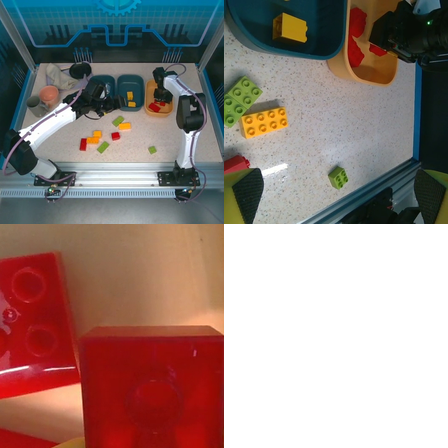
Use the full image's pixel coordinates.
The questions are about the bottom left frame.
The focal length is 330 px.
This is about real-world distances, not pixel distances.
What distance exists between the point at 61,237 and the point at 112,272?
2.1 centimetres

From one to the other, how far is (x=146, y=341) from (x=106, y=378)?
0.01m

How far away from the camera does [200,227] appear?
11.7 centimetres

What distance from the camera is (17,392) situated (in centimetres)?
10.9

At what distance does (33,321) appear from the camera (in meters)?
0.10

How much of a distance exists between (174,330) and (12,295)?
0.158 feet

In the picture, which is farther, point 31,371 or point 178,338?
point 31,371

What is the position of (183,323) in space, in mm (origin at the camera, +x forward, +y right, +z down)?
(126, 28, -5)

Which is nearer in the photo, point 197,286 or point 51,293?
point 51,293

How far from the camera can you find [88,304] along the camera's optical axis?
12.2cm

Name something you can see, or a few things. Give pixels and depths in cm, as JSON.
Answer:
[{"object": "oblong red lego", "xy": [154, 411], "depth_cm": 7.2}]

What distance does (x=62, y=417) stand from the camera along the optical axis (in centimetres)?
13.3

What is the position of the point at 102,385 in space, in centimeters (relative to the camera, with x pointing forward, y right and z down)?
(7.3, -0.2, 1.1)

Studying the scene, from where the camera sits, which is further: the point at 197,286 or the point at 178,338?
the point at 197,286

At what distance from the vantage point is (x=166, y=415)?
2.84 inches

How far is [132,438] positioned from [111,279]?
0.06 metres

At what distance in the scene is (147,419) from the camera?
0.07 meters

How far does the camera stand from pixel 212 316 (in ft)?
0.41
